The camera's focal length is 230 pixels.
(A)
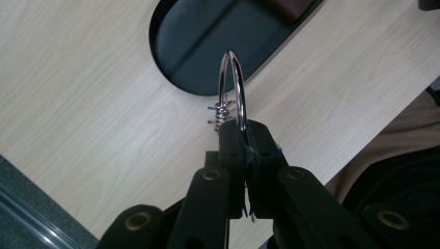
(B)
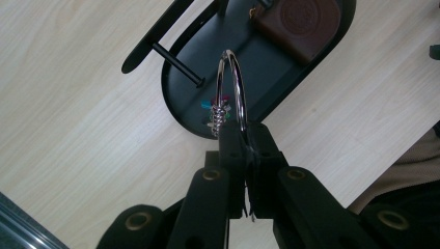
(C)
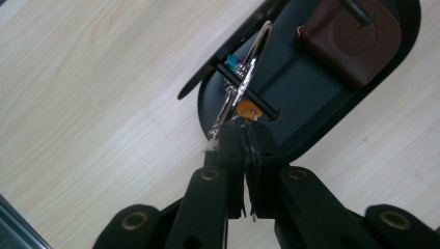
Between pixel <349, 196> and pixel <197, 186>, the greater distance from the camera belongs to pixel <349, 196>.
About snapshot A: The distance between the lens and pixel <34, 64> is 321 millimeters.
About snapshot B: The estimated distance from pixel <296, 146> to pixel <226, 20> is 206 millimeters.
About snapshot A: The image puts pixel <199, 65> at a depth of 325 millimeters.
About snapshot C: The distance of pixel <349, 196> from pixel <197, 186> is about 298 millimeters.
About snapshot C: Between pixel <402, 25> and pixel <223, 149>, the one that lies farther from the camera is pixel <402, 25>.
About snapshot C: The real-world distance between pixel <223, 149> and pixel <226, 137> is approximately 13 millimeters.
